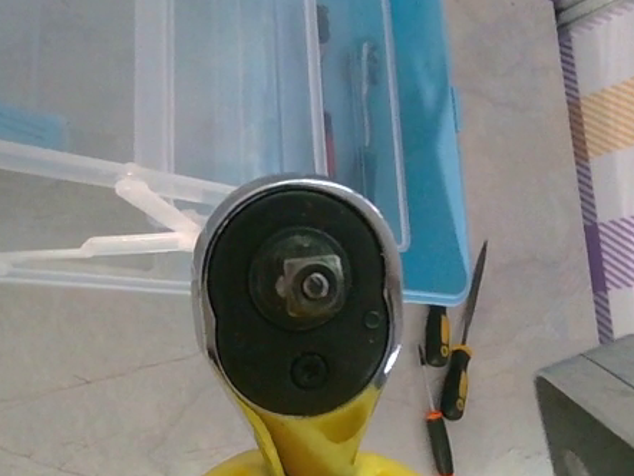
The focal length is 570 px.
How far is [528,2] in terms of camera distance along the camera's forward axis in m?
0.69

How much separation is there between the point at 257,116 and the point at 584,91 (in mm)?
582

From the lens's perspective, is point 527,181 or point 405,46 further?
point 527,181

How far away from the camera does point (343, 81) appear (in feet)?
1.36

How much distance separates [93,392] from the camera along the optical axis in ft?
0.85

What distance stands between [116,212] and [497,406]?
35.3 cm

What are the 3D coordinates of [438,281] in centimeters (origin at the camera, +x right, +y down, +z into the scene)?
(7.4, 2.7, 34.6)

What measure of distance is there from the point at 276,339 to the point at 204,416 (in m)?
0.24

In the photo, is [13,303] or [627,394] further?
[13,303]

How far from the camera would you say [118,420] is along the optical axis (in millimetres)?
262

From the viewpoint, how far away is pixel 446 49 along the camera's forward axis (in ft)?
1.28

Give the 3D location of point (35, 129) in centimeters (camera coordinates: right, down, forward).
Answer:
(-12.9, -4.9, 25.7)

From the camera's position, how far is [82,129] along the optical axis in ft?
0.92

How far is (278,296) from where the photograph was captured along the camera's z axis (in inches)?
2.69

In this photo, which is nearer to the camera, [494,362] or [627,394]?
[627,394]

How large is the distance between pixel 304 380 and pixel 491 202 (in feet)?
1.62

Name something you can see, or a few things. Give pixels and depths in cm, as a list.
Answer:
- metal ratchet (299,291): 6.8 cm
- box (428,189): 38.0 cm

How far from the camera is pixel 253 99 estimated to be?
36.1 cm
